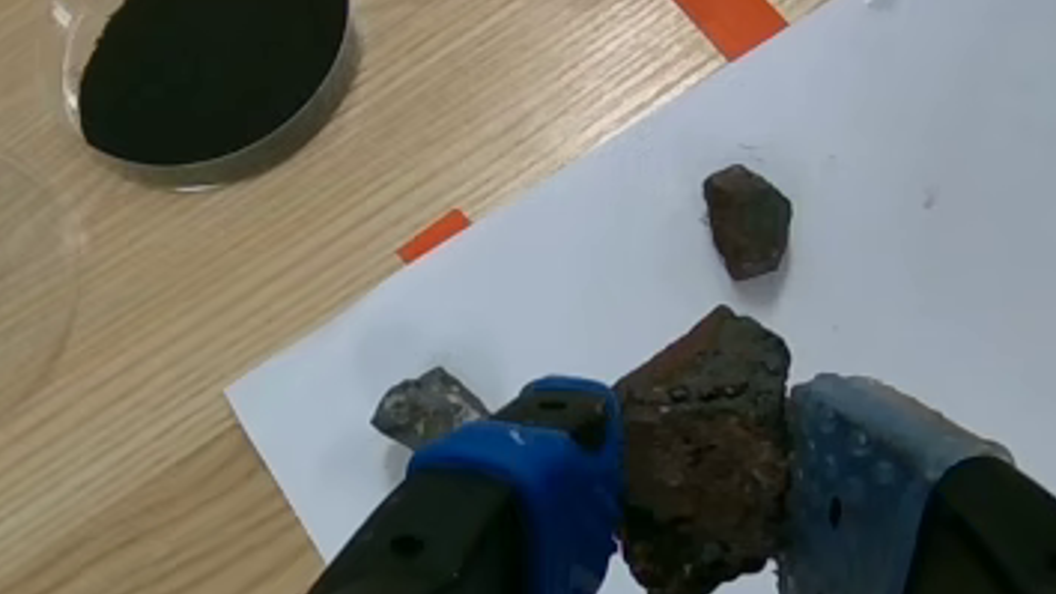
how wide would u say the rock at (747, 204) is
Answer in cm. A rough figure will do.
Answer:
Approximately 2 cm.
